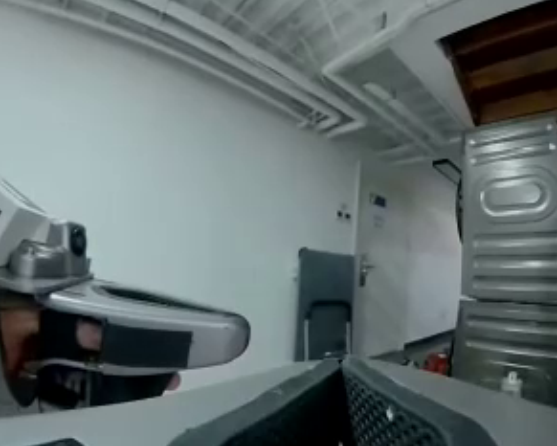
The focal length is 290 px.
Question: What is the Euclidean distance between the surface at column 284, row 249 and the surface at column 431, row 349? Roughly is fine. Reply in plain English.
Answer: The segment joining the surface at column 284, row 249 and the surface at column 431, row 349 has a length of 2.5 meters.

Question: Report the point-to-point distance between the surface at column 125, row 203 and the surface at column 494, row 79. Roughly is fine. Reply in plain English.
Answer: Straight-line distance, the surface at column 125, row 203 to the surface at column 494, row 79: 2.4 meters.

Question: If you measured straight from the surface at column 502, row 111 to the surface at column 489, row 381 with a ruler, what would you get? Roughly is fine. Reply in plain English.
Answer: The 3D distance between the surface at column 502, row 111 and the surface at column 489, row 381 comes to 1.7 meters.

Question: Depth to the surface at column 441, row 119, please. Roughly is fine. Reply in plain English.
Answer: The surface at column 441, row 119 sits 2.5 meters from the camera.

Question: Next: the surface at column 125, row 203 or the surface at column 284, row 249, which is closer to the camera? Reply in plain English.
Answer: Of the surface at column 125, row 203 and the surface at column 284, row 249, the shallower in depth is the surface at column 125, row 203.

